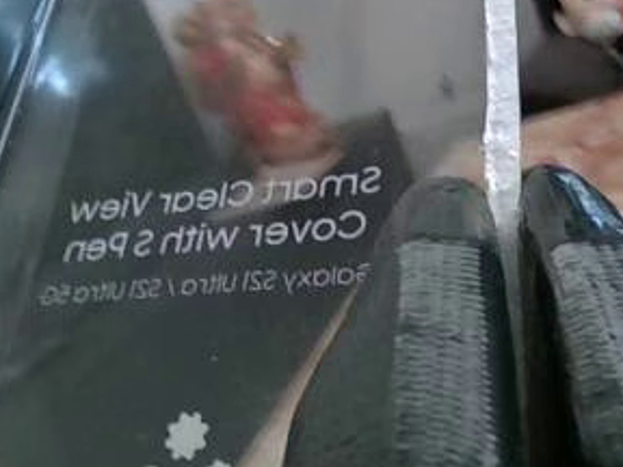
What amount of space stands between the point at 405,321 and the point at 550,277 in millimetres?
14

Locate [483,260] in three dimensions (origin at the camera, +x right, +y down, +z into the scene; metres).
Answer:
(0.014, 0.002, 0.069)

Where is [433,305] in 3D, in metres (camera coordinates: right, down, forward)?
(0.009, 0.005, 0.065)

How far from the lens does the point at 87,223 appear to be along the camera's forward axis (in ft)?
0.460

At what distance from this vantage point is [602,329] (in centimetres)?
6.3

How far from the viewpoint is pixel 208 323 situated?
0.126 m

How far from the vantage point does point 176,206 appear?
0.137 meters

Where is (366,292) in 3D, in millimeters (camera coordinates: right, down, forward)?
(5, 5, 71)

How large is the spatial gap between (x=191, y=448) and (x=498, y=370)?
6.7 centimetres

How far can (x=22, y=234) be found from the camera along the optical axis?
14.2 centimetres

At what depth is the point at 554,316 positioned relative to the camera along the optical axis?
2.65 inches

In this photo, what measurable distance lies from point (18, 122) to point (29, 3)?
2.3 centimetres

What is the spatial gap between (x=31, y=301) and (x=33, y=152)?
0.025 m

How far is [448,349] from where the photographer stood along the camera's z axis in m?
0.061

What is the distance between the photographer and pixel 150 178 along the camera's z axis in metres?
0.140

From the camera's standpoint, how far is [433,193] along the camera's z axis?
82 millimetres
